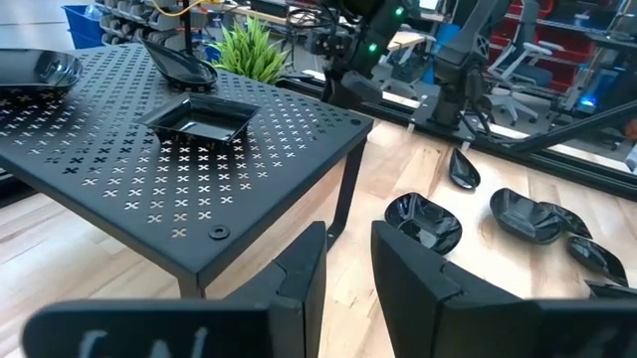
> From where the camera sits, does point x=408, y=91 lie nearer than point x=33, y=242?
No
> Along the viewing direction, how far away is point x=607, y=233?
44.2 cm
> How far is point x=607, y=233 away from point x=519, y=206?
14.3 cm
